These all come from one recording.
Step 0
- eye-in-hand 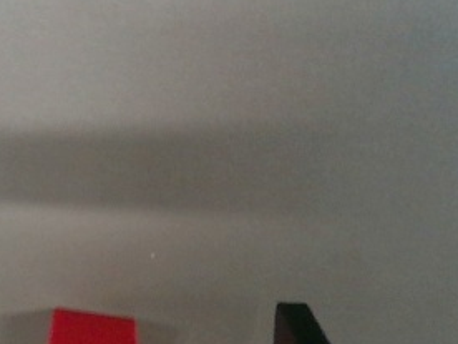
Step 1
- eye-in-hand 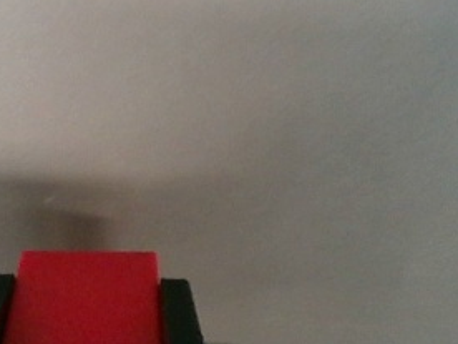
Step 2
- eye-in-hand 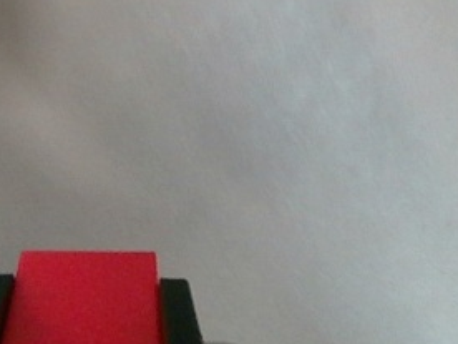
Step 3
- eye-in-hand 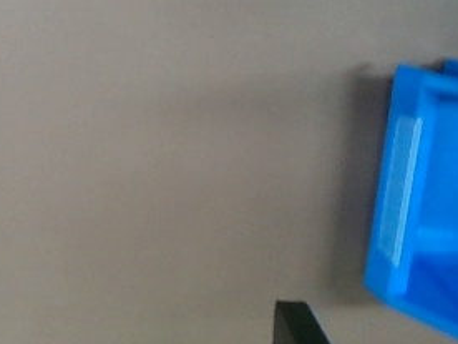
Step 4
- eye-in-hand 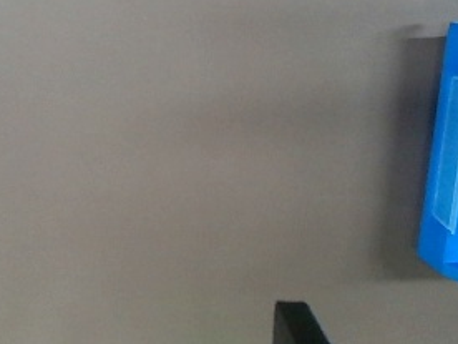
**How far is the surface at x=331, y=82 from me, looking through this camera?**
Around 26.3 inches

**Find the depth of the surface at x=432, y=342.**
Around 31.4 inches

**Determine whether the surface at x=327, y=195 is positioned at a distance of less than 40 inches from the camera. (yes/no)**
Yes

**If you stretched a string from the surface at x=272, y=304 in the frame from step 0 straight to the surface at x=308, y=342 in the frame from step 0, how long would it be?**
Around 5.4 inches

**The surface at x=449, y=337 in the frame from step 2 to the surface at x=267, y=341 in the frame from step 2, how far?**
Around 3.6 inches

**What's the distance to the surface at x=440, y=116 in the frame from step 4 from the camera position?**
Around 26.3 inches

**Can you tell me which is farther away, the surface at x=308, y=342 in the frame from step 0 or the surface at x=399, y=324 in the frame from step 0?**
The surface at x=399, y=324 in the frame from step 0

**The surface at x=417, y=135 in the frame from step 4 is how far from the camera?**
Around 27.7 inches

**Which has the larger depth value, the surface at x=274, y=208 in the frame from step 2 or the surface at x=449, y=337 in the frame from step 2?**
The surface at x=449, y=337 in the frame from step 2

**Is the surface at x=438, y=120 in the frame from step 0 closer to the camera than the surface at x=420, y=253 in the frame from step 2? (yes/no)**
Yes

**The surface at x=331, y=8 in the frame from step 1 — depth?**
Around 6.1 inches

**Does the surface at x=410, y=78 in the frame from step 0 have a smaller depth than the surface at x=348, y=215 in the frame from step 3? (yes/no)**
Yes

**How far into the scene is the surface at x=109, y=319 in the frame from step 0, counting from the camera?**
Around 10.4 inches

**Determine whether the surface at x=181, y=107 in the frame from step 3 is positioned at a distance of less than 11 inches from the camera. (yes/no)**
No

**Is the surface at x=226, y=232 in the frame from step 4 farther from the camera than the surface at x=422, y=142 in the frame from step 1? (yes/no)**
Yes

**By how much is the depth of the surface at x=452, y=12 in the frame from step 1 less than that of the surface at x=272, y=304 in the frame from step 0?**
4.6 inches

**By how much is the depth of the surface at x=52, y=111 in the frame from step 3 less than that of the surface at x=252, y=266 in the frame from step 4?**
3.8 inches

